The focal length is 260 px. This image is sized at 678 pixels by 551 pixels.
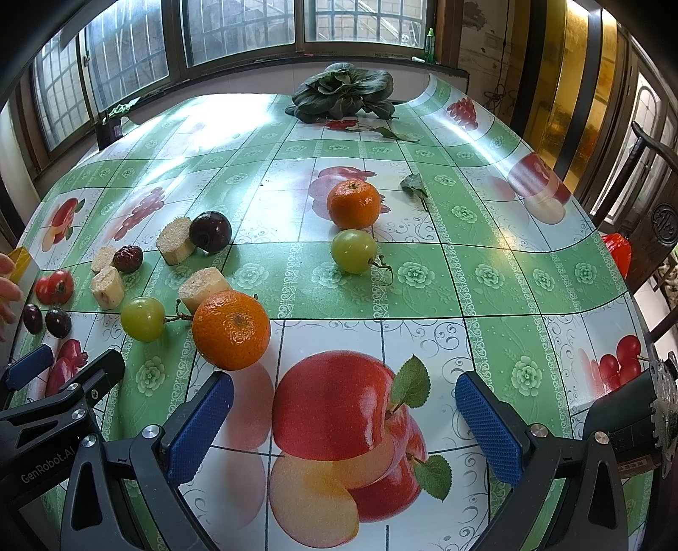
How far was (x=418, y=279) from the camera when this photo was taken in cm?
14.9

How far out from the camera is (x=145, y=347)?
0.120m

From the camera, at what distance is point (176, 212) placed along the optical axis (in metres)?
0.195

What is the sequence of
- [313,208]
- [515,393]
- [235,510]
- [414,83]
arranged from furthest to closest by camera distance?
[414,83]
[313,208]
[515,393]
[235,510]

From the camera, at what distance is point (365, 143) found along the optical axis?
27.3 cm

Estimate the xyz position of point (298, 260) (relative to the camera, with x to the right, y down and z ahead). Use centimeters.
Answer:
(-2.6, -2.5, 15.8)

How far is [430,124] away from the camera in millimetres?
323

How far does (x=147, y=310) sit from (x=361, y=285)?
12.0 cm

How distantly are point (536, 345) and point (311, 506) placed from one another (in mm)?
144

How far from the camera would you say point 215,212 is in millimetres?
151

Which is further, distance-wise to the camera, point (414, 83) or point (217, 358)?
point (414, 83)

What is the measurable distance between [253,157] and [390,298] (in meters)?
0.237

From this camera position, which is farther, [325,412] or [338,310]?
[338,310]

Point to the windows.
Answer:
[237,30]

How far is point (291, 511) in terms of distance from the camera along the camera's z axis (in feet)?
0.261

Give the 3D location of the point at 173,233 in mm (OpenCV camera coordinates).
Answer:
(-118, -47, 153)

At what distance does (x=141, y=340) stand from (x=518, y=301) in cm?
22.6

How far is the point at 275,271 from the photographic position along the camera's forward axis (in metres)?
0.152
